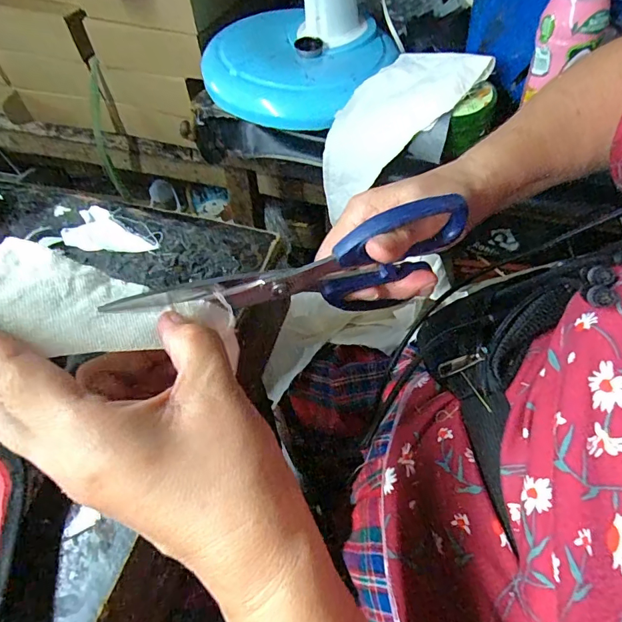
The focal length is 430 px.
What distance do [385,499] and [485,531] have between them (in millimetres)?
65

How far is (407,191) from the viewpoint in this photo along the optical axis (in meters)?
0.248

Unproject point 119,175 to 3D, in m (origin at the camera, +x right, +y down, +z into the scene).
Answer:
(-0.440, -0.312, 1.026)

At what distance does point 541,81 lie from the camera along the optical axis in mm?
440

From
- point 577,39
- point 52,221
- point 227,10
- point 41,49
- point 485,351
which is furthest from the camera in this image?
point 41,49

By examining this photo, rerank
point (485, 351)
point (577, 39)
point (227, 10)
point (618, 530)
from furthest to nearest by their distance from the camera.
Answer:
1. point (227, 10)
2. point (577, 39)
3. point (485, 351)
4. point (618, 530)

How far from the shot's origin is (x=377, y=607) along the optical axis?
270mm

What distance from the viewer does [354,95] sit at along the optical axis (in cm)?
54.9

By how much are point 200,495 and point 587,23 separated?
0.498 metres

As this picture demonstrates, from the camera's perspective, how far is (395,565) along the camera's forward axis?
260 mm

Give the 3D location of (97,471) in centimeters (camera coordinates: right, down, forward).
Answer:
(-6.9, 5.2, 14.5)

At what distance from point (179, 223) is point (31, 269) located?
0.161m

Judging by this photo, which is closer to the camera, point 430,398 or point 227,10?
point 430,398

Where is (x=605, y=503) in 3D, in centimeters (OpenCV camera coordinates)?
(11.5, 7.5, 16.4)

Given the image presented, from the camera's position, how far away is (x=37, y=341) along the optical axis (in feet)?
0.592

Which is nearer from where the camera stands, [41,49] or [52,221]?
[52,221]

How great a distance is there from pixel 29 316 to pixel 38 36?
837mm

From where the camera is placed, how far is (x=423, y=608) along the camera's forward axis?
24.5 cm

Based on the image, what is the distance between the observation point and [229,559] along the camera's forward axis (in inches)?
5.93

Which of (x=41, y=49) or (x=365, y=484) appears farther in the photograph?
(x=41, y=49)

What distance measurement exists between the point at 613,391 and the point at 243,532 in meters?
0.164

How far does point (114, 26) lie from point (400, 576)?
0.867 m

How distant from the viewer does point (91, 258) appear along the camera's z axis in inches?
12.97
